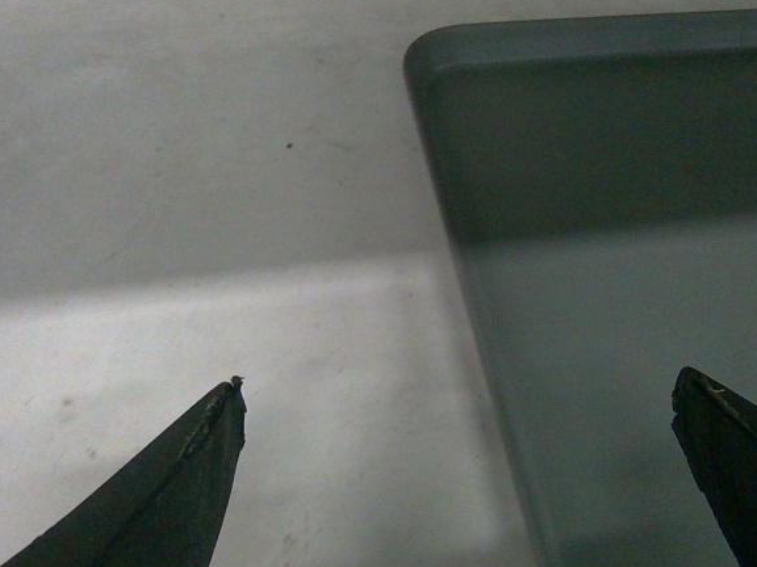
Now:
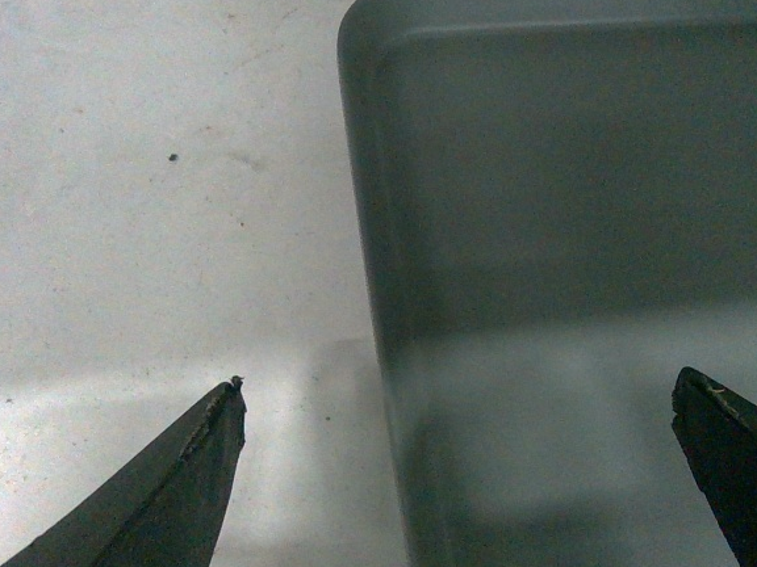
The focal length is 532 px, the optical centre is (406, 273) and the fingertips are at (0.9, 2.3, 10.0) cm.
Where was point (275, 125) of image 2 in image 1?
[358, 125]
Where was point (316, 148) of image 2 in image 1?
[389, 139]
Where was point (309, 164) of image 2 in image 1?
[385, 148]
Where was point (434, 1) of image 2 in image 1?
[463, 44]
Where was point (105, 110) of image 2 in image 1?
[240, 120]
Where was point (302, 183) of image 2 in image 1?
[381, 159]
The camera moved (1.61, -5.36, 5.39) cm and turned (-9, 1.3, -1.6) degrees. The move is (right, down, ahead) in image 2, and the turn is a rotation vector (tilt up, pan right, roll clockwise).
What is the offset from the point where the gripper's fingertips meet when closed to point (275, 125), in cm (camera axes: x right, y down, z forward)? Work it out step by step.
In image 1: (358, 125)
Lens distortion: small
Corrected for the turn = (358, 125) rotated by (9, -1.3, 1.6) degrees = (348, 28)
Shift in y = 28 − 125 = -97 px
Pixels from centre = 28 − 273 = -245 px
Depth = (focal length × move down − pixels from centre × move ahead) ÷ shift = (532 × (-5.36) − (-245) × 5.39) ÷ (-97) = (-2851.52 − (-1320.55)) ÷ (-97) = -1530.97 ÷ (-97) = 15.8 cm
Right of the camera = (x − centre x) × depth ÷ focal length = (275 − 406) × 15.8 ÷ 532 = -3.9 cm
Down from the camera = (y − centre y) × depth ÷ focal length = (125 − 273) × 15.8 ÷ 532 = -4.4 cm
Offset = (right, down, depth) − fingertips = (-3.9, -4.4, 15.8) − (0.9, 2.3, 10.0) = (-4.8, -6.7, 5.8) cm
Between the fingers? no
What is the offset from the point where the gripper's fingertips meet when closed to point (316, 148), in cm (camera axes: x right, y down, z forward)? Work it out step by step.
In image 1: (389, 139)
Lens distortion: small
Corrected for the turn = (389, 139) rotated by (9, -1.3, 1.6) degrees = (381, 45)
Shift in y = 45 − 148 = -103 px
Pixels from centre = 45 − 273 = -228 px
Depth = (focal length × move down − pixels from centre × move ahead) ÷ shift = (532 × (-5.36) − (-228) × 5.39) ÷ (-103) = (-2851.52 − (-1228.92)) ÷ (-103) = -1622.6 ÷ (-103) = 15.8 cm
Right of the camera = (x − centre x) × depth ÷ focal length = (316 − 406) × 15.8 ÷ 532 = -2.7 cm
Down from the camera = (y − centre y) × depth ÷ focal length = (148 − 273) × 15.8 ÷ 532 = -3.7 cm
Offset = (right, down, depth) − fingertips = (-2.7, -3.7, 15.8) − (0.9, 2.3, 10.0) = (-3.6, -6.0, 5.8) cm
Between the fingers? no
